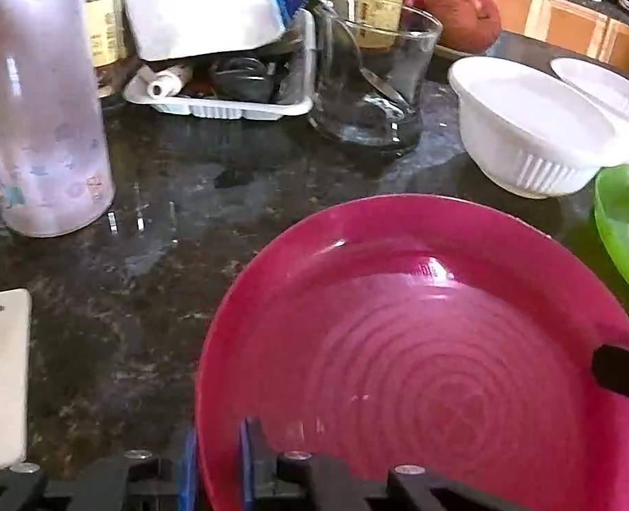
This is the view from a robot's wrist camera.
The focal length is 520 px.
Guess how far the spot at pixel [569, 3] is from the lens. Measure in mm.
The camera sees the spot at pixel [569, 3] at a depth of 2192mm.
I'd like the distance from the camera to the spot at pixel [449, 343]. Measure in mm.
Judging by eye, the spot at pixel [449, 343] is 200mm from the camera.
Straight-line distance, the spot at pixel [190, 274] to the spot at pixel [449, 343]? Measure in mm.
In the real scene, the spot at pixel [190, 274] and the spot at pixel [449, 343] are separated by 121mm, point to point.
Which has the lower depth value, the spot at pixel [190, 274] or the spot at pixel [449, 4]?
For the spot at pixel [190, 274] versus the spot at pixel [449, 4], closer to the camera is the spot at pixel [190, 274].
Taking 90mm as the threshold, is the spot at pixel [567, 305] beyond it from the camera?
yes
Which is nearest the camera out of the spot at pixel [337, 421] and the spot at pixel [464, 218]?
Of the spot at pixel [464, 218] and the spot at pixel [337, 421], the one nearer the lens is the spot at pixel [337, 421].
How far is the spot at pixel [464, 218] from the spot at pixel [337, 421]? Measure in mm.
The 3D distance between the spot at pixel [464, 218] and the spot at pixel [337, 421] comes to 104mm.
